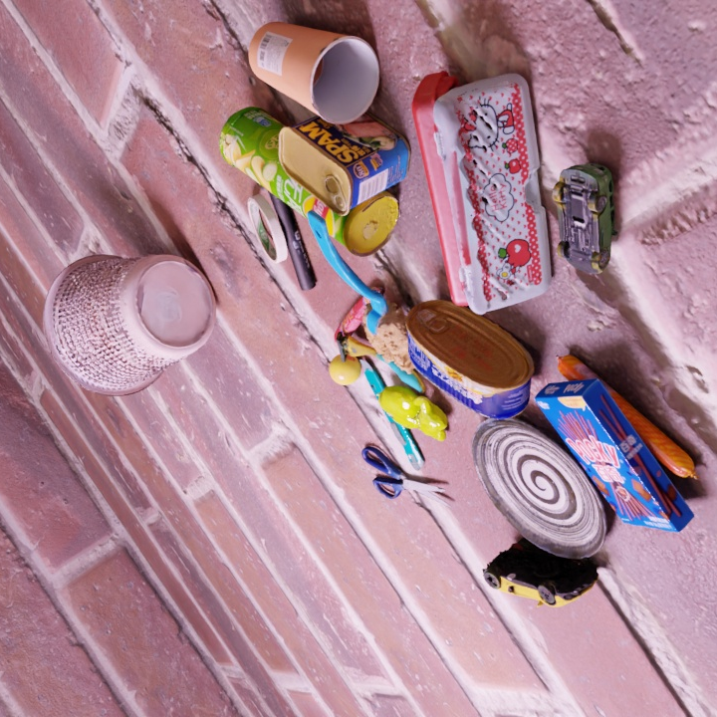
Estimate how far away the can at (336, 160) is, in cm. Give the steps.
Opposite edges: (279, 159), (409, 159)
Actual size across the view ≈ 12.6 cm
Size in the image = 409 − 279 = 130 px
Focal length ≈ 910 px
Distance = focal length × actual size / size in the image = 910 × 12.6 / 130 = 88.2 cm
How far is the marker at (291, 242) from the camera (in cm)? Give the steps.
Opposite edges: (276, 197), (308, 290)
Actual size across the view ≈ 11.8 cm
Size in the image = √((308 − 276)² + (290 − 197)²) = 98 px
Distance = focal length × actual size / size in the image = 910 × 11.8 / 98 = 109.6 cm
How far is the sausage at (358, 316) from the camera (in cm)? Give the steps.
Opposite edges: (374, 286), (340, 339)
Actual size across the view ≈ 7.5 cm
Size in the image = √((374 − 340)² + (339 − 286)²) = 63 px
Distance = focal length × actual size / size in the image = 910 × 7.5 / 63 = 108.3 cm
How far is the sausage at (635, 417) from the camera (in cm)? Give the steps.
Opposite edges: (560, 356), (696, 477)
Actual size across the view ≈ 16.3 cm
Size in the image = √((696 − 560)² + (477 − 356)²) = 182 px
Distance = focal length × actual size / size in the image = 910 × 16.3 / 182 = 81.5 cm
